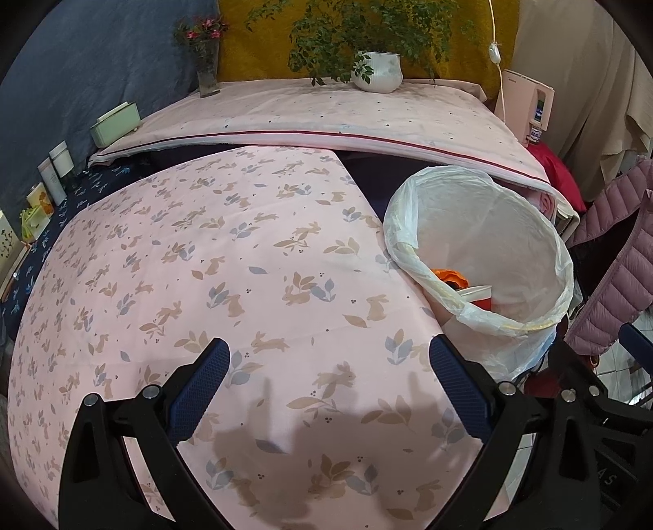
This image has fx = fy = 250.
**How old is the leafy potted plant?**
Can't tell from the photo

**What distance separates the spot at x=196, y=253 from the camera? [cm]**
The z-distance from the camera to the spot at x=196, y=253 is 25.4 centimetres.

**Find out if the spot at x=447, y=175 is farther than 63 centimetres from the camera
Return a boolean.**
False

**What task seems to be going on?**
Unclear; the gripper is empty, over a cloth-covered table

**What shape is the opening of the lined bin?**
Roughly round

